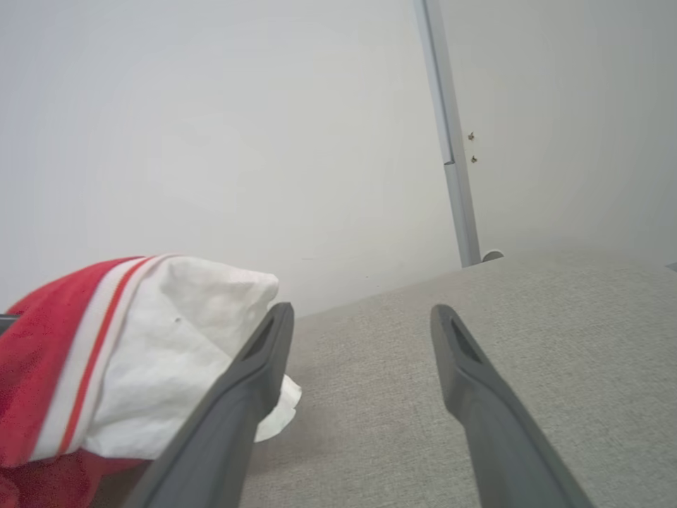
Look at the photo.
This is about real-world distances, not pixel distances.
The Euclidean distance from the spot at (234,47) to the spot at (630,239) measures 77 centimeters.
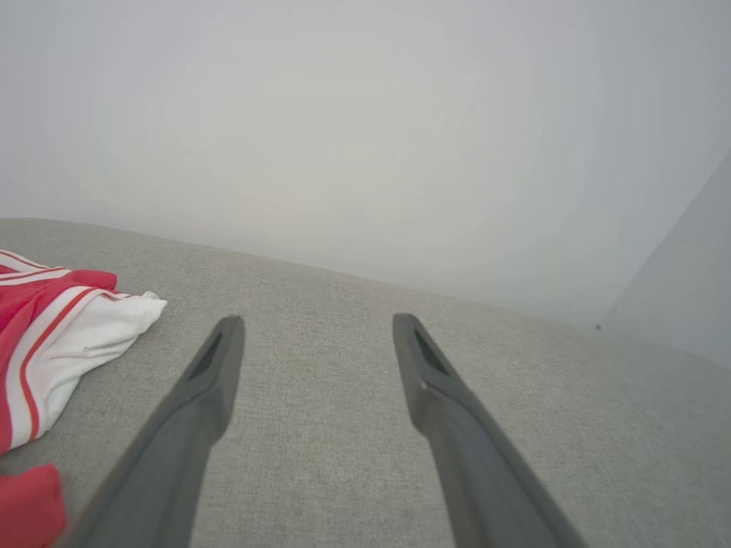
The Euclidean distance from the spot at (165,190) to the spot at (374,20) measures 37 centimeters.
